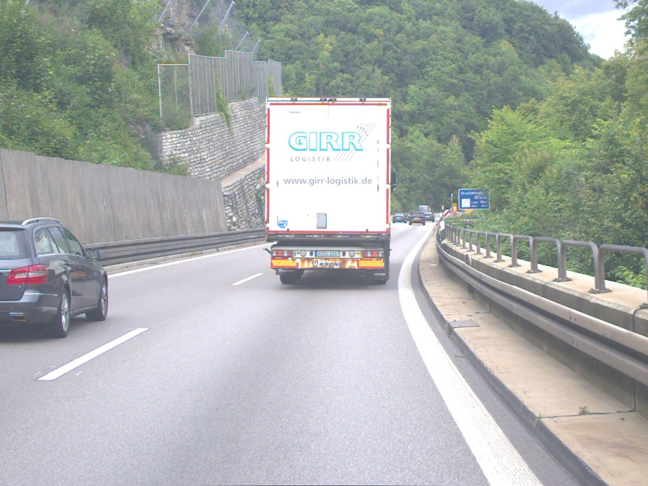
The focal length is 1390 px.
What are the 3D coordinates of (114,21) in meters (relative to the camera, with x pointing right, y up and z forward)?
(-10.06, 10.55, 66.43)

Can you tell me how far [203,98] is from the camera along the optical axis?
2640 inches

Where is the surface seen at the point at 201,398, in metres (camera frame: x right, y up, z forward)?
(-1.02, -1.29, 11.55)

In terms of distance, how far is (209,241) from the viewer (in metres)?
52.8

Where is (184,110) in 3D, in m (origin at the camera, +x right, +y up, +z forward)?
(-6.59, 6.20, 65.48)

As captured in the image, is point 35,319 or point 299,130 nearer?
point 35,319

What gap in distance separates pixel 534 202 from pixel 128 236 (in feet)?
89.1

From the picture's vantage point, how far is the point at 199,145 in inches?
2575

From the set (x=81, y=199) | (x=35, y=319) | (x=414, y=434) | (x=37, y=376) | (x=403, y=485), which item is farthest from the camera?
(x=81, y=199)

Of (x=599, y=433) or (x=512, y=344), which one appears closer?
(x=599, y=433)

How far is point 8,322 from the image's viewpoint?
15033 mm

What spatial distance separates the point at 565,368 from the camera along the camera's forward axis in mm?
12613

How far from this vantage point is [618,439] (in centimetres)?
876

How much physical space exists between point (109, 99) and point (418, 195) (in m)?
32.3

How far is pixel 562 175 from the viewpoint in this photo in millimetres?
64262

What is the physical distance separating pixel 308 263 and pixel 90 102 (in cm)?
2562

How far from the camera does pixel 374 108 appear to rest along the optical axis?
2729cm

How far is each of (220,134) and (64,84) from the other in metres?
18.1

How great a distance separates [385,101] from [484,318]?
9.15 metres

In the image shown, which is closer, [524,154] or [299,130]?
[299,130]

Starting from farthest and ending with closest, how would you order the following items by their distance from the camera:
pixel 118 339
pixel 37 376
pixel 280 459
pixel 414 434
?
1. pixel 118 339
2. pixel 37 376
3. pixel 414 434
4. pixel 280 459

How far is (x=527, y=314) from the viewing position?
14748 millimetres

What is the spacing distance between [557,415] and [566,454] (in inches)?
43.9
